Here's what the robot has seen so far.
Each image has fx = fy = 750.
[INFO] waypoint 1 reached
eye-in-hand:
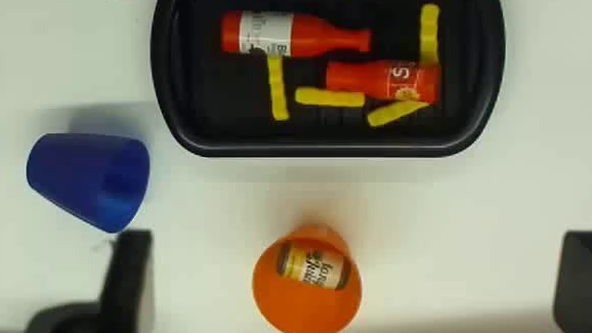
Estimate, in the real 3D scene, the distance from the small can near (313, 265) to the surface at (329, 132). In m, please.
Around 0.103 meters, point to point.

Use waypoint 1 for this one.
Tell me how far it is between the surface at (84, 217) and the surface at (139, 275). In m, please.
Looks like 0.465 meters.

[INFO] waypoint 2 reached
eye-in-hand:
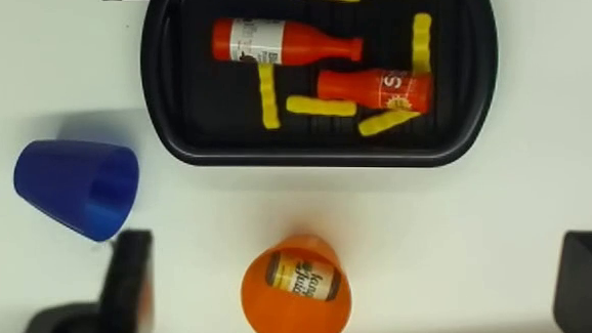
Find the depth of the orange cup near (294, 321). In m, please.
Its depth is about 0.554 meters.

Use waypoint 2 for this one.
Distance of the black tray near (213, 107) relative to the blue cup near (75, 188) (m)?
About 0.126 meters apart.

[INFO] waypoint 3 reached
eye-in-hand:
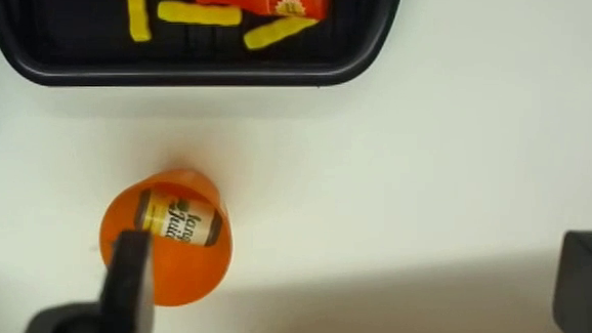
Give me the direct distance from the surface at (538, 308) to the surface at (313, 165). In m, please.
Straight line: 0.179 meters.

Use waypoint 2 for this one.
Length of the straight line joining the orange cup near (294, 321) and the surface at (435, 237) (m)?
About 0.130 meters, straight-line.

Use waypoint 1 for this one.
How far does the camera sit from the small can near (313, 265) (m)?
0.556 meters or so.

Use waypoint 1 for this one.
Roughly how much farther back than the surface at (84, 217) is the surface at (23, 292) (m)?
The surface at (23, 292) sits 0.090 meters further back.

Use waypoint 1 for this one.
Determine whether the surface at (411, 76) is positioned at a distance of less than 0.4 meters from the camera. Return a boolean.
False

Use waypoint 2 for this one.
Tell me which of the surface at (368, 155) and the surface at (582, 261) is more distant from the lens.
Probably the surface at (368, 155).

